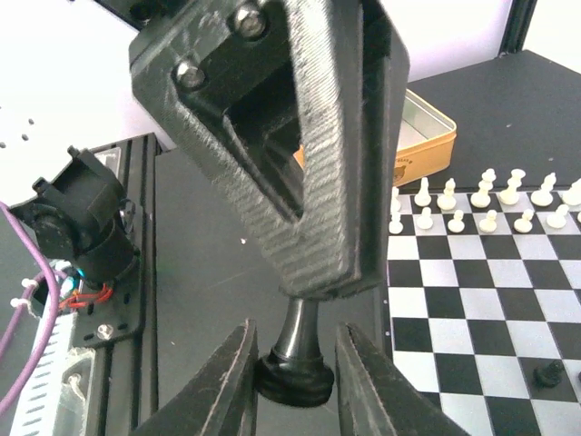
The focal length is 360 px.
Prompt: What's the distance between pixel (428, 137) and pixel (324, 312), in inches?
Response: 12 in

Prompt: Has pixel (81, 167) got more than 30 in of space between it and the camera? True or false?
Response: False

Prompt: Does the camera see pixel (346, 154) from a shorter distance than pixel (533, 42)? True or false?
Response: True

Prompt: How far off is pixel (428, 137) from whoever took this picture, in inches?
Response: 20 in

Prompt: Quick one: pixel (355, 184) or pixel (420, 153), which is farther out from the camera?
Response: Pixel (420, 153)

